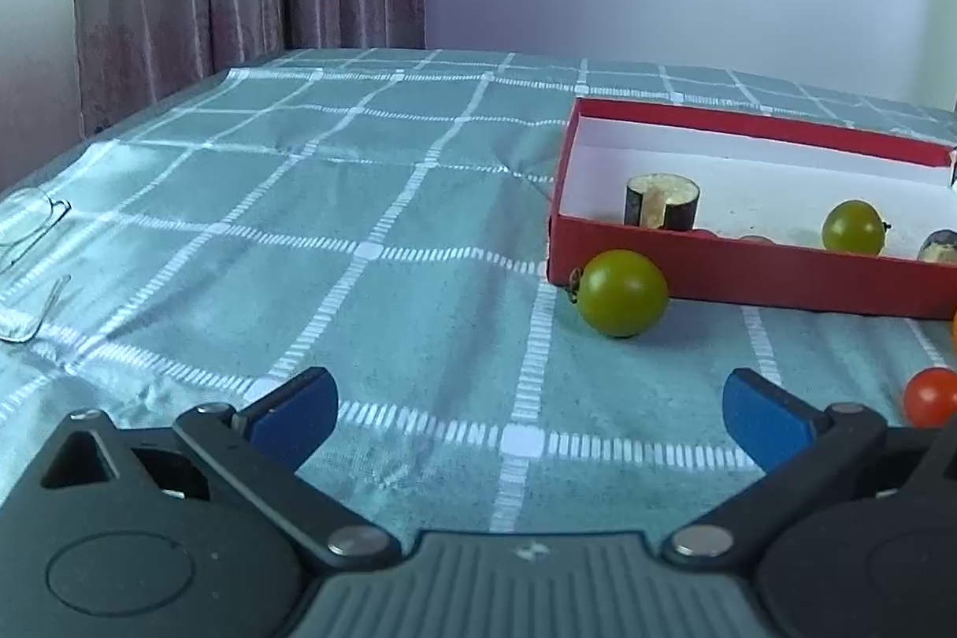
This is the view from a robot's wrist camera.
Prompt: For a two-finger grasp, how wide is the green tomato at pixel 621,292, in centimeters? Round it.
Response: 3 centimeters.

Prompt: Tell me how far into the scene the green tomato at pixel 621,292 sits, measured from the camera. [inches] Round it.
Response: 9 inches.

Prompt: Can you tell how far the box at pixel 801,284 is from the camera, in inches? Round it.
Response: 9 inches.

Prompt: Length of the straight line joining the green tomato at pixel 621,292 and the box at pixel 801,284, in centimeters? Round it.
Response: 9 centimeters.

